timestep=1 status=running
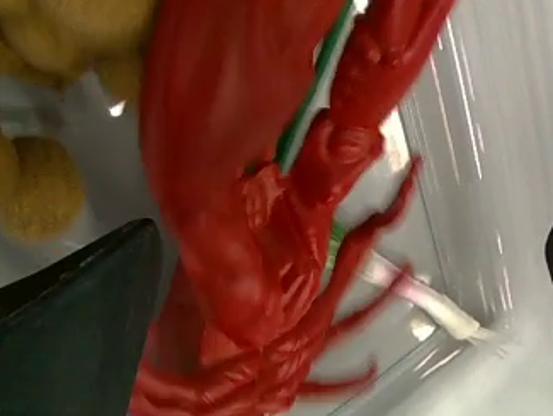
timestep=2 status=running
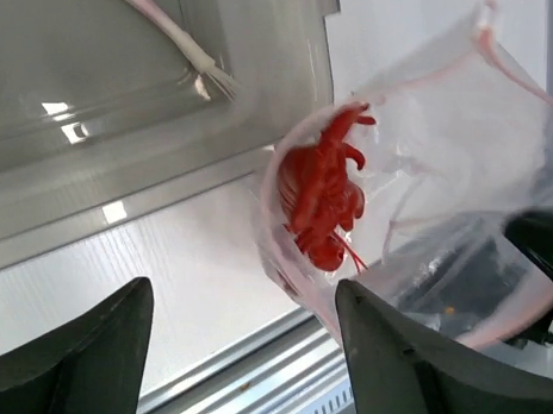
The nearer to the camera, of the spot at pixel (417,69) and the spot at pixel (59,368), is the spot at pixel (59,368).
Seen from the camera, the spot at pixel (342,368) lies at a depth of 55.6 cm.
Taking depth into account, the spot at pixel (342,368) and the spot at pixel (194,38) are 40.3 cm apart.
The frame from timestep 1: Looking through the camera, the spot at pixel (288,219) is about 18.8 cm away.
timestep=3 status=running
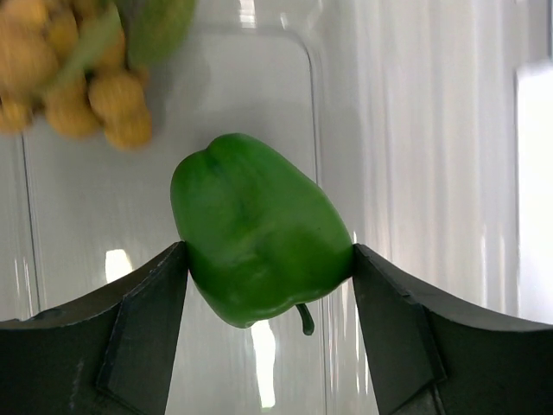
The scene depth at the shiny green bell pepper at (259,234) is 13.3 cm.
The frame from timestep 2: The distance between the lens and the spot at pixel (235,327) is 45.9 cm.
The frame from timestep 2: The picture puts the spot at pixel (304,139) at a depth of 25.6 cm.
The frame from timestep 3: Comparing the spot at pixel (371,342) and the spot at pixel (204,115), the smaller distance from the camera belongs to the spot at pixel (371,342).
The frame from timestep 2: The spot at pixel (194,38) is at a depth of 38.0 cm.
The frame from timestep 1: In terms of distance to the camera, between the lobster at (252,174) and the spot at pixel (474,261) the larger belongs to the spot at pixel (474,261).
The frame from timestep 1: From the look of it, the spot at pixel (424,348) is 34.7 cm from the camera.
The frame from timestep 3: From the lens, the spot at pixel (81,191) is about 19.7 cm away.
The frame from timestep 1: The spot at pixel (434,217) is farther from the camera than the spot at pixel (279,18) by 19.4 cm.
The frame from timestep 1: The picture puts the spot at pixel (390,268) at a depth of 31.3 cm.
